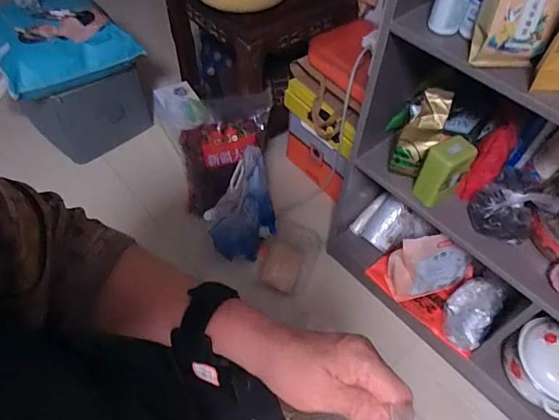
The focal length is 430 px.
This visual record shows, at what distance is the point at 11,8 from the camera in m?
1.284

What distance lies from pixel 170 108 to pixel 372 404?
4.323ft

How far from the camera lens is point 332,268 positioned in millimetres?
1280

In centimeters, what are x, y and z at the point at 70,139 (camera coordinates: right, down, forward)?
(-72.8, -24.4, 149.3)

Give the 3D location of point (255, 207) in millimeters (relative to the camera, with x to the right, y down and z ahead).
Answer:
(-70, -7, 1238)

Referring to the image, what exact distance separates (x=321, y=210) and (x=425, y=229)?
0.392 metres

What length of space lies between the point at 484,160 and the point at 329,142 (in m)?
0.541

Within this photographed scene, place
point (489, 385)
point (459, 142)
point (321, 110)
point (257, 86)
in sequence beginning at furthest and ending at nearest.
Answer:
point (257, 86)
point (321, 110)
point (489, 385)
point (459, 142)

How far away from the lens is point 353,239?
4.051ft

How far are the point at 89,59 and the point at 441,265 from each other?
43.80 inches

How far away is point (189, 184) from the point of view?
1270 millimetres

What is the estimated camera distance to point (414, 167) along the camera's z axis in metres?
0.915

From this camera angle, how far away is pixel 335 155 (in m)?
1.325

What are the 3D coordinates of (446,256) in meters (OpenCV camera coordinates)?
(0.384, 0.106, 0.987)

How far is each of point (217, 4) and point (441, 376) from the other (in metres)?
1.134

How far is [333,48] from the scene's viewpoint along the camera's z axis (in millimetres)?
1219

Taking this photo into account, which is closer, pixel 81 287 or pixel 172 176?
pixel 81 287

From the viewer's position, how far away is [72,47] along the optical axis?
1.236 meters

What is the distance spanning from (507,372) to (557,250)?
1.153ft

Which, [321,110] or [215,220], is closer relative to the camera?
[215,220]

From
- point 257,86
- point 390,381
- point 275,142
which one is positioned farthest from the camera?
point 275,142

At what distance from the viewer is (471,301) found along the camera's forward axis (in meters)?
1.046
